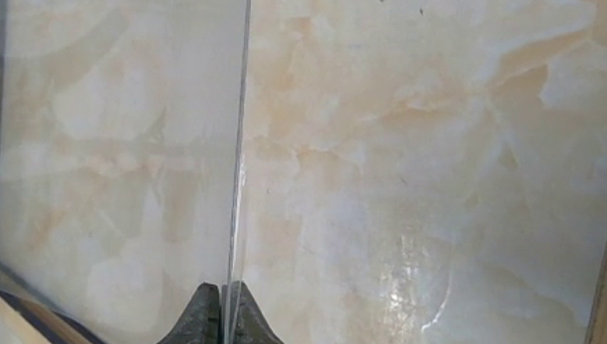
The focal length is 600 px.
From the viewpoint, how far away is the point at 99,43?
30.8 centimetres

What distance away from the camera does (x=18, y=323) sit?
13.27 inches

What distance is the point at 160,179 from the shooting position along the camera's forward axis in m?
0.266

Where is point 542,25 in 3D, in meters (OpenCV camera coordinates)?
(0.057, -0.035, 0.153)

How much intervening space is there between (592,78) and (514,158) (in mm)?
25

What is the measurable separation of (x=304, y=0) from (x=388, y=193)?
0.073 metres

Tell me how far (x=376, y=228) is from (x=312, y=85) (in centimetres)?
5.3

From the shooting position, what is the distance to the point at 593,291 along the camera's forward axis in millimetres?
142

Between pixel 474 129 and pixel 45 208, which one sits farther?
pixel 45 208

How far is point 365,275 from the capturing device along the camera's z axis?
0.187 meters

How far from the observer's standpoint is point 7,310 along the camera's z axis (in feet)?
1.146

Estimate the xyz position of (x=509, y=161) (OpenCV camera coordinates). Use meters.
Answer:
(0.051, -0.002, 0.157)

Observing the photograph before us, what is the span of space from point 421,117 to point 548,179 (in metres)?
0.039

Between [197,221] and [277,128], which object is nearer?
[277,128]

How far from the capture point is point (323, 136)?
0.655 feet

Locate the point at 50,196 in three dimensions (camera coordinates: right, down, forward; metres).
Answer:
(-0.154, 0.014, 0.349)

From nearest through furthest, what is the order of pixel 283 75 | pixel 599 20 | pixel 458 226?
1. pixel 599 20
2. pixel 458 226
3. pixel 283 75

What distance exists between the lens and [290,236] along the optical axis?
0.209m

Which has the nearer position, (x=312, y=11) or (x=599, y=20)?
(x=599, y=20)

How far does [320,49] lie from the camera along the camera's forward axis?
20.2 cm

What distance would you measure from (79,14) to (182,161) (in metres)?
0.128

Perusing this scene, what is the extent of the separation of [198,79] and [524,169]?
14.0 cm

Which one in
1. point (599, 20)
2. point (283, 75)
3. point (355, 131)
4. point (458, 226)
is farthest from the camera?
point (283, 75)
